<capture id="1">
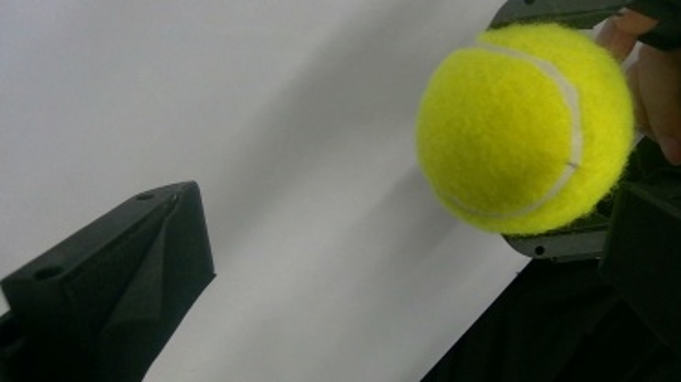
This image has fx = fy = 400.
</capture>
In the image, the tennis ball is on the right.
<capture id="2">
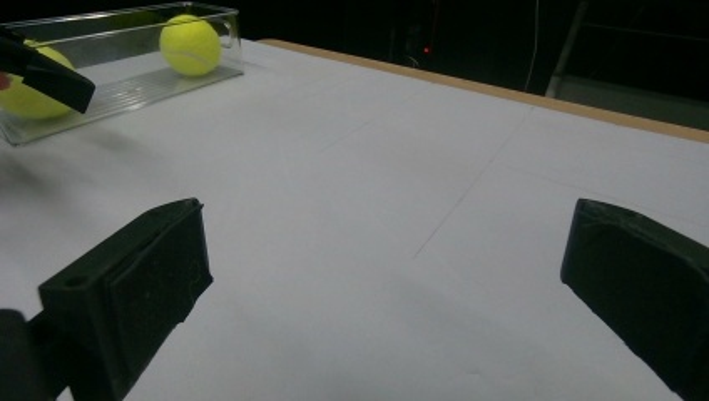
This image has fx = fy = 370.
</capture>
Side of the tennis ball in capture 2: left.
